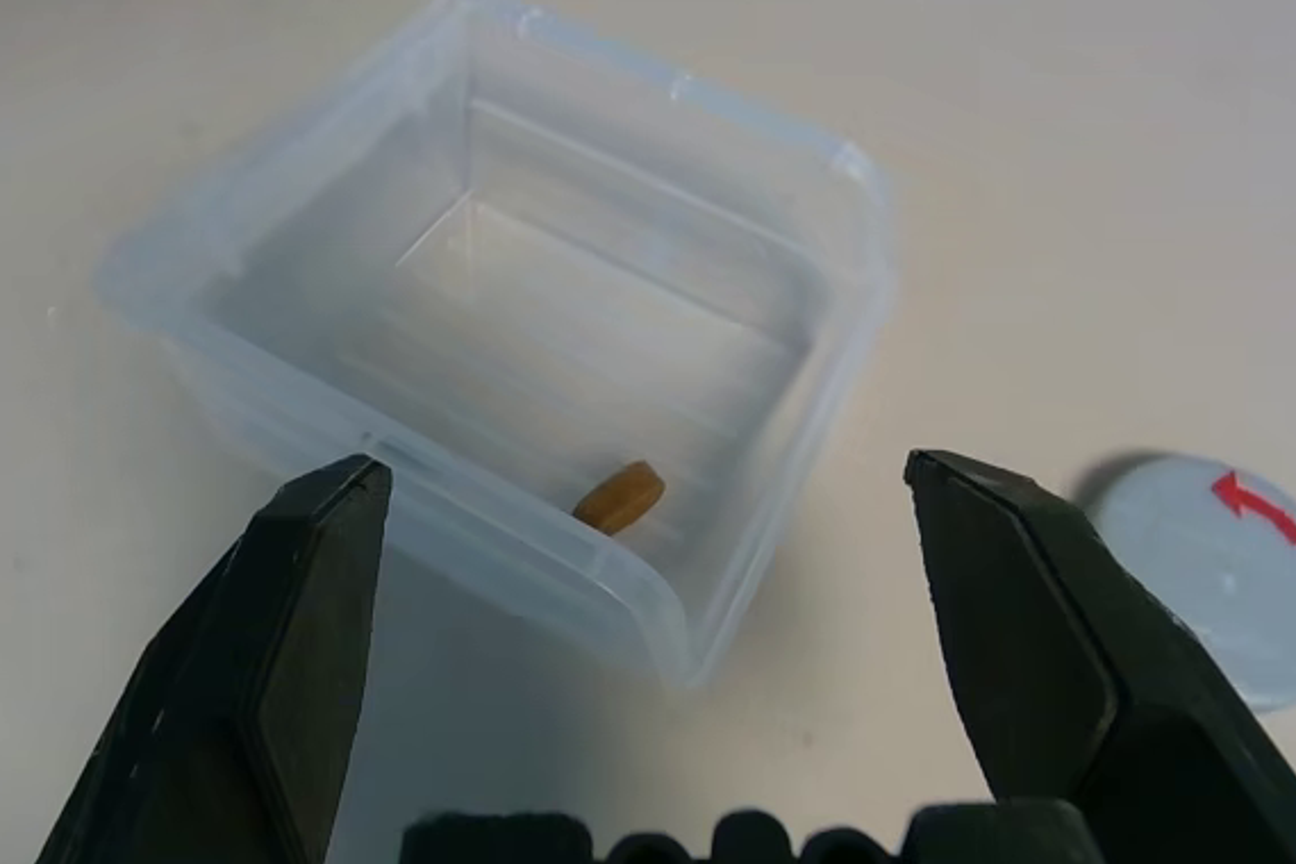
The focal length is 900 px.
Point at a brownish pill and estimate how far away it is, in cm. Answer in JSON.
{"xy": [621, 496], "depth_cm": 18.1}
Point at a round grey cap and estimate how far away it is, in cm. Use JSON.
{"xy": [1210, 594], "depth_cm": 17.9}
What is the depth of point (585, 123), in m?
0.231
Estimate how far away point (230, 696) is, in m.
0.076
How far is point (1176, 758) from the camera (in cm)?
7.4
